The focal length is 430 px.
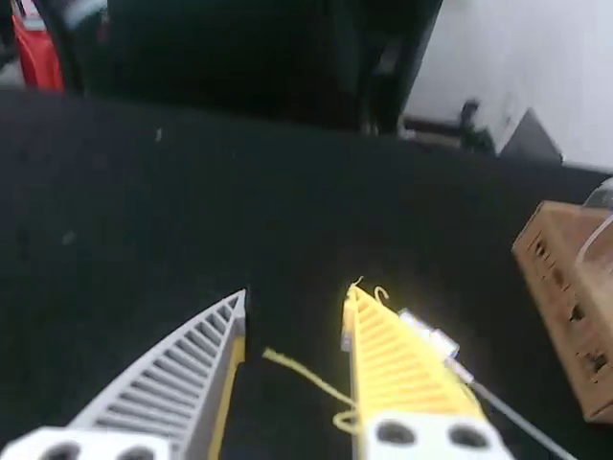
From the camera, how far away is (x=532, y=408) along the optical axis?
0.884 feet

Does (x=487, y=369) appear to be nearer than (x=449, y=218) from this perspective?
Yes

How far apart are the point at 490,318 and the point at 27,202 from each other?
0.354m

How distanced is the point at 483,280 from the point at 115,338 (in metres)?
0.266

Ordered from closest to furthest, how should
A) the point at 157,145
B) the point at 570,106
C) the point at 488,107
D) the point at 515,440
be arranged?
the point at 515,440 < the point at 157,145 < the point at 570,106 < the point at 488,107

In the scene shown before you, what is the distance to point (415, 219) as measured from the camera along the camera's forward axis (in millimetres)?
376

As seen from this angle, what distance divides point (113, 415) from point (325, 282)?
0.791 ft

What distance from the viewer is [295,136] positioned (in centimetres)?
44.0

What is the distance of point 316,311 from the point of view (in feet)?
0.972

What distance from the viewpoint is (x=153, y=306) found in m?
0.282

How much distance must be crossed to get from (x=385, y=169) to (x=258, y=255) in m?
0.170

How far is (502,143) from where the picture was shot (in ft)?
4.900

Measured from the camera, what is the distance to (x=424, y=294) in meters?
0.320

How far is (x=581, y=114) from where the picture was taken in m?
1.096

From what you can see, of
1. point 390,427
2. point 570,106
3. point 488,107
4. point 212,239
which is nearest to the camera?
point 390,427

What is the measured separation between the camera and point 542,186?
43.7 centimetres

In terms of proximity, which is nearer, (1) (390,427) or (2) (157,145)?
(1) (390,427)

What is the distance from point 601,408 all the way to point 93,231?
1.158ft

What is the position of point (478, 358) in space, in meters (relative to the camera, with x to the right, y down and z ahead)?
(0.121, 0.089, 0.289)

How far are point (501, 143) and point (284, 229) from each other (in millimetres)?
1389

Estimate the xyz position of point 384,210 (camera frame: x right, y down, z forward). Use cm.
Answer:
(7.8, -1.2, 37.9)

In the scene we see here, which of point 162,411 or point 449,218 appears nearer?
point 162,411

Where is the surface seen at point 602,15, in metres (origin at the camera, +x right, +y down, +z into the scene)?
(0.748, -0.505, 1.045)
